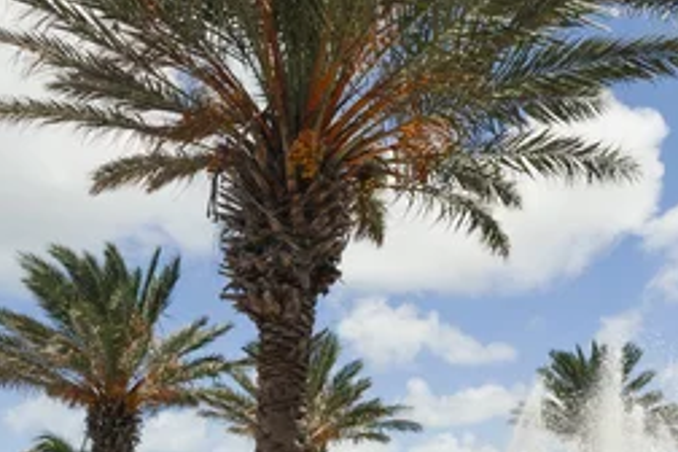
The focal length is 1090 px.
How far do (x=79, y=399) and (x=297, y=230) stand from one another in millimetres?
19363

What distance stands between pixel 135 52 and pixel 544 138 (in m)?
5.67

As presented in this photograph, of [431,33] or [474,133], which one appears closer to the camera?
[431,33]

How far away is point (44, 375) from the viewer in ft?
92.5

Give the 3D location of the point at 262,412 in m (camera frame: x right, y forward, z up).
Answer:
(-0.70, 10.44, -1.75)

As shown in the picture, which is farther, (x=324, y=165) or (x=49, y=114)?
(x=49, y=114)

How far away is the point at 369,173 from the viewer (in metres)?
11.3

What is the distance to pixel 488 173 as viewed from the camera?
583 inches

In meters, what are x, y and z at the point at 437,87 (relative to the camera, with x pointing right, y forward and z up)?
(0.92, 10.23, 1.29)

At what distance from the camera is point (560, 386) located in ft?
113

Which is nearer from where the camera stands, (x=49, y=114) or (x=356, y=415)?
(x=49, y=114)

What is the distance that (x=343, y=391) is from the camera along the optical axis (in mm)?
34782

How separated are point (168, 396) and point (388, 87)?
20381 mm

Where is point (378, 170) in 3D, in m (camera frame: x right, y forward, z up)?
(0.42, 11.41, 0.57)

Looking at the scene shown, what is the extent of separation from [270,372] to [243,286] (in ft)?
2.92

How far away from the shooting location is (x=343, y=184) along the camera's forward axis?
35.9 feet

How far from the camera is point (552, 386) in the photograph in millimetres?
34621

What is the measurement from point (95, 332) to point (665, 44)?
1918 cm

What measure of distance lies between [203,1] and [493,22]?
106 inches

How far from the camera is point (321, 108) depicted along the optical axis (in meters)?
10.5

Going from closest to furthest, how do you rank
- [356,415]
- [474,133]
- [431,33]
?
1. [431,33]
2. [474,133]
3. [356,415]

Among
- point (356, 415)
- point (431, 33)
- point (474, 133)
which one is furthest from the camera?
point (356, 415)

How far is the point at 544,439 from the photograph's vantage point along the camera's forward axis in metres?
18.6
